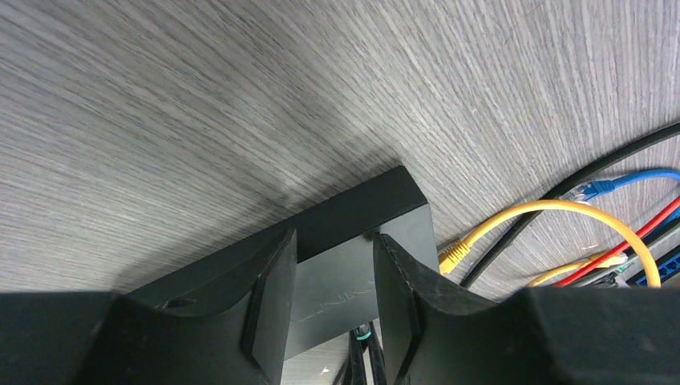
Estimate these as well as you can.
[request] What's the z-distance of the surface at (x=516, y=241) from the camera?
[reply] 272 mm.
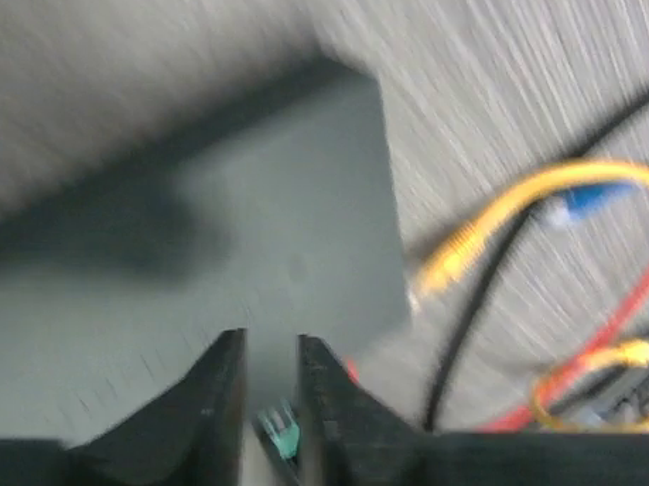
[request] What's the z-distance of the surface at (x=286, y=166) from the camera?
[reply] 155 mm.
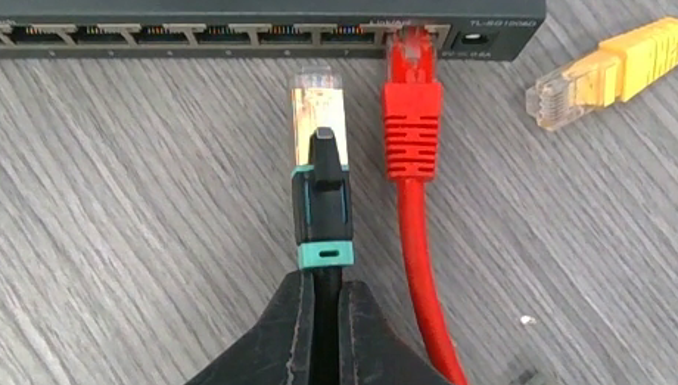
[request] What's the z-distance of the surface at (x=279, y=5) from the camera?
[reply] 138 mm.
